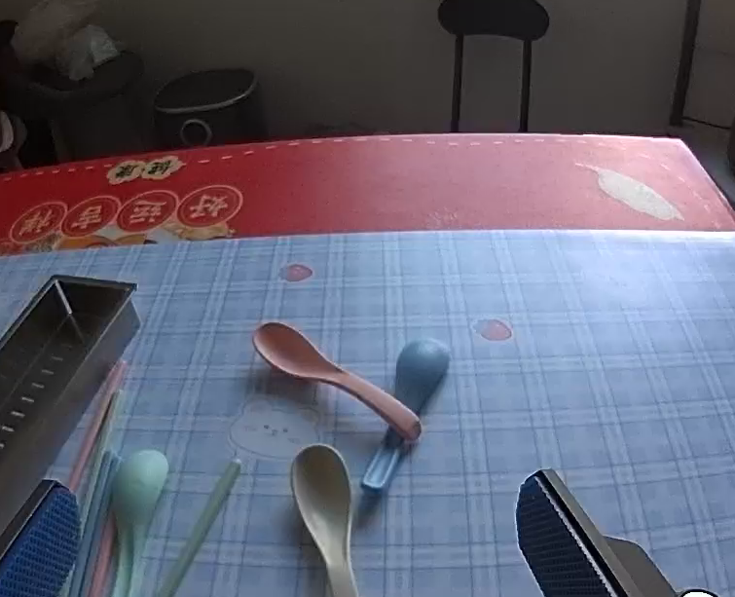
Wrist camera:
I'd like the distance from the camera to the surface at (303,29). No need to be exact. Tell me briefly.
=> It's about 129 cm away.
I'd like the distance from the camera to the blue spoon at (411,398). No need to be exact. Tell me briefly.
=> It's about 41 cm away.
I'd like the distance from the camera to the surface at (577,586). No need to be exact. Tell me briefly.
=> It's about 9 cm away.
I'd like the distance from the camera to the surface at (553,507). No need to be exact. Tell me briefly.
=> It's about 10 cm away.
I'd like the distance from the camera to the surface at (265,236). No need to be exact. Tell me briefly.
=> It's about 58 cm away.
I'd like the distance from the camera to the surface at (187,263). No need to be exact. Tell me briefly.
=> It's about 56 cm away.
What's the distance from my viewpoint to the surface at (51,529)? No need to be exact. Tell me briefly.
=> 10 cm, roughly.
